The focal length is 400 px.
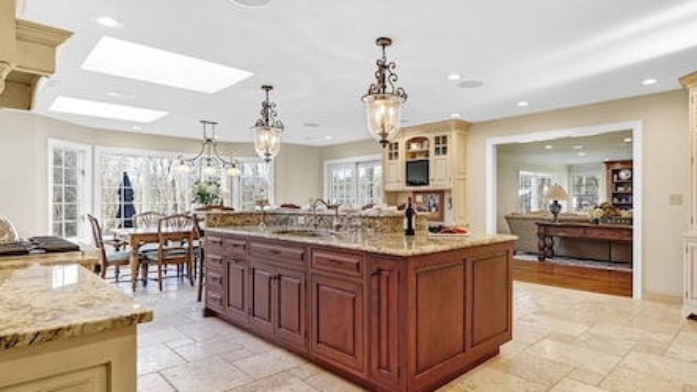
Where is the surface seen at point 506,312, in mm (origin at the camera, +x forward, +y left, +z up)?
(2911, -1214, -893)

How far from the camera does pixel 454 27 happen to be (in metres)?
2.91

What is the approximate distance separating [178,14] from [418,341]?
2.65 metres

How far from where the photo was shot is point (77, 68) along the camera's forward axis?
4209 mm

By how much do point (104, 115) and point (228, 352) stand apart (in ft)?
15.8

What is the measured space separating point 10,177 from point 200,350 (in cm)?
454

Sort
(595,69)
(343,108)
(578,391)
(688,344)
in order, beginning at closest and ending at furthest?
(578,391)
(688,344)
(595,69)
(343,108)

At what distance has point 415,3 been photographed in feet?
8.51

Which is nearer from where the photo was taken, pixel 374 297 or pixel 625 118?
pixel 374 297

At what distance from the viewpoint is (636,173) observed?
441cm

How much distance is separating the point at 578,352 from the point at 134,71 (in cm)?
483

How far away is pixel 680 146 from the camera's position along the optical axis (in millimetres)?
4037

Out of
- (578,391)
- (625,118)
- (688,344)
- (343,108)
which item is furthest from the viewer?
(343,108)

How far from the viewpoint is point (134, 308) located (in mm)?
1189

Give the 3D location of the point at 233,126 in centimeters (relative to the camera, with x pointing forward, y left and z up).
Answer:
(713, 186, 116)

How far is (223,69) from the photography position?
4360 millimetres

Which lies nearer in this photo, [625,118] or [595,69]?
[595,69]

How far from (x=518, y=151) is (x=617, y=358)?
276 inches

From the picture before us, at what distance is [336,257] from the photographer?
2626 mm

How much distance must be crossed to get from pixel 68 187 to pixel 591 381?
7.73 metres

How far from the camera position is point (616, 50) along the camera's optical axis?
3159 mm

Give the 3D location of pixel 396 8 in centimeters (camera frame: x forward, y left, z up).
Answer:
(267, -34, 123)

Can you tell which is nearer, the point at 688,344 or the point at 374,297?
the point at 374,297
